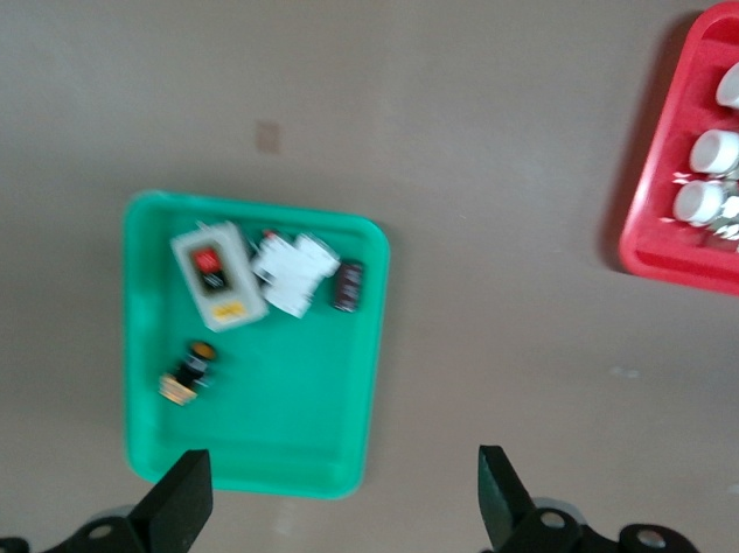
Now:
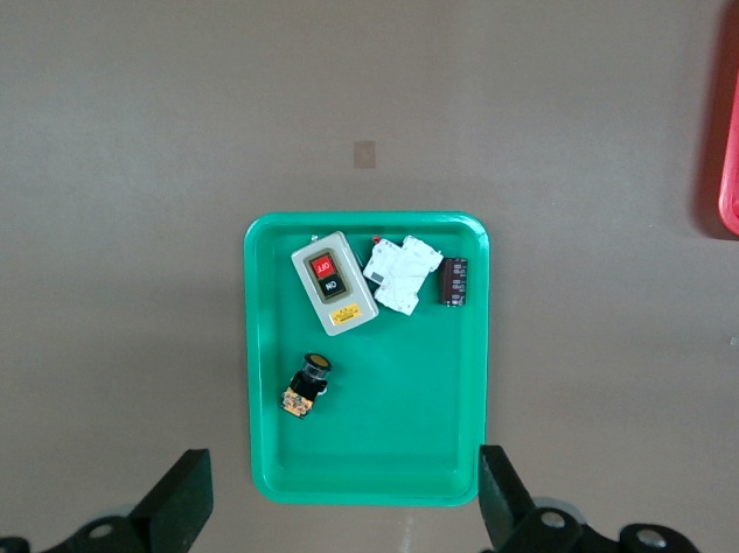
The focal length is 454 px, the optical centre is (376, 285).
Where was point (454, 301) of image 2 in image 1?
[346, 307]
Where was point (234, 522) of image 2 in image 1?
[110, 495]
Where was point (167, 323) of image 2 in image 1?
[40, 293]
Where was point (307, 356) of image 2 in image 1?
[191, 344]
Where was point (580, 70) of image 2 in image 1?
[510, 77]
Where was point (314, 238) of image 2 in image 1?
[201, 226]
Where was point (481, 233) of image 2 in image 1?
[382, 242]
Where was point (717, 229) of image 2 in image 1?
[618, 263]
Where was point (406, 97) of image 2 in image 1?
[320, 79]
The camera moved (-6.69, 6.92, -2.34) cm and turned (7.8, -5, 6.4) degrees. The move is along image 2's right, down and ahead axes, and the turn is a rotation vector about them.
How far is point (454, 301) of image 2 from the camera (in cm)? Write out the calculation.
Same point in image 1: (346, 307)
Lens distortion: small
With the camera's turn undone = (346, 307) rotated by (-7.8, 5, -6.4) degrees = (392, 371)
Shift in y = 371 - 301 = 70 px
Pixels from centre = 371 - 285 = 86 px
Depth = (focal length * move down - pixels from centre * move ahead) / shift = (454 * 6.92 - 86 * (-2.34)) / 70 = (3141.68 - (-201.24)) / 70 = 3342.92 / 70 = 47.8 cm
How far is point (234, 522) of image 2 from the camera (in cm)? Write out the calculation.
Same point in image 1: (110, 495)
Lens distortion: small
With the camera's turn undone = (110, 495) rotated by (-7.8, 5, -6.4) degrees = (171, 592)
Shift in y = 592 - 522 = 70 px
Pixels from centre = 592 - 285 = 307 px
Depth = (focal length * move down - pixels from centre * move ahead) / shift = (454 * 6.92 - 307 * (-2.34)) / 70 = (3141.68 - (-718.38)) / 70 = 3860.06 / 70 = 55.1 cm
